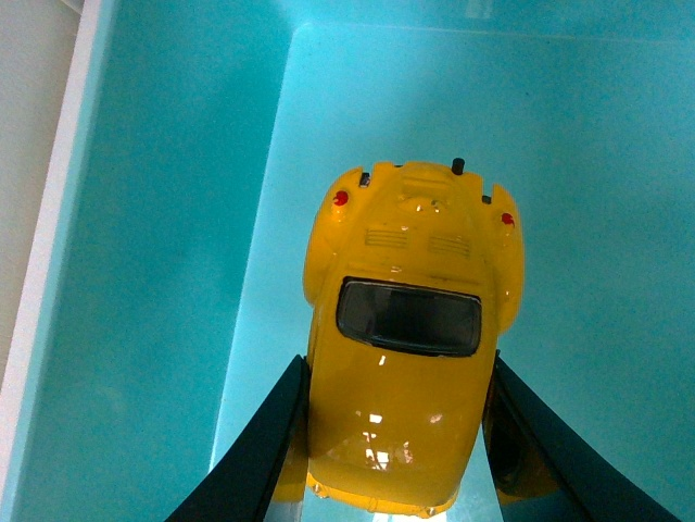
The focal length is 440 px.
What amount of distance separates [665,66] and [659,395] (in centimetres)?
13.6

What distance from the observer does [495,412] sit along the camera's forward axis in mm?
84

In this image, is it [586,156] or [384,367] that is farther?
[586,156]

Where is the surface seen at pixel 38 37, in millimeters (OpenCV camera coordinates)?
(-166, -124, 232)

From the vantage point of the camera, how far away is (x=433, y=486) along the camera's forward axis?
82mm

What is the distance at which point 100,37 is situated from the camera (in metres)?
0.106

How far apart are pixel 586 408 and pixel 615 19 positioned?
16.3cm

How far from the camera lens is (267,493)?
6.4 cm

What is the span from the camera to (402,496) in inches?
3.27

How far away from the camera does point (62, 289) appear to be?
0.348 feet

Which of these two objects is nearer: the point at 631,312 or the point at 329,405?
the point at 329,405

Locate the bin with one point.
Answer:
(164,273)

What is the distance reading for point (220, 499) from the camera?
61 mm

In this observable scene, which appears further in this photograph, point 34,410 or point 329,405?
point 34,410

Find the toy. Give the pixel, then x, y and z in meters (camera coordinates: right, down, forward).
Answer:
(413, 233), at (0.012, -0.006, 0.080)

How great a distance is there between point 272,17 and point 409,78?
6.7 centimetres

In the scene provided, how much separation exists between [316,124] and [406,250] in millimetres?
147

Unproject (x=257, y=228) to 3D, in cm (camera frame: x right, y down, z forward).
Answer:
(-4.2, -1.8, 20.5)

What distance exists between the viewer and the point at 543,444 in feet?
0.232
